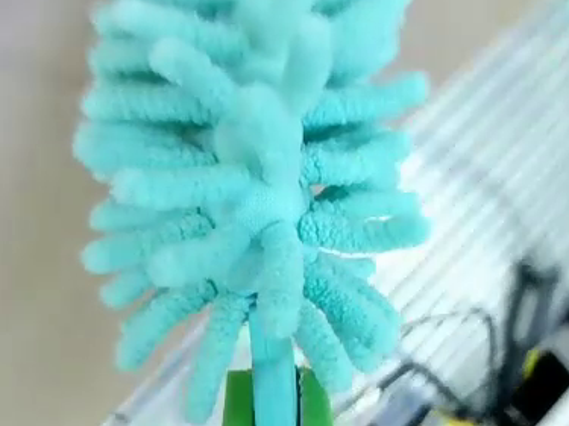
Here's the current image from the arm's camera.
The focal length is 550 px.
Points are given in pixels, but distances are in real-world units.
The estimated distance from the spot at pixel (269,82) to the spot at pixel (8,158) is twenty-two centimetres.
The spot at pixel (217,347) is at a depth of eleven centimetres.
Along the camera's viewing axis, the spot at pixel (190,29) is ten centimetres out.
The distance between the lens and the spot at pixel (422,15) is thirty-four centimetres.
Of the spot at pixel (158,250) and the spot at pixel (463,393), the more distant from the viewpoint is the spot at pixel (463,393).
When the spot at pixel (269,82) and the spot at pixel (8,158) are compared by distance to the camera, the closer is the spot at pixel (269,82).
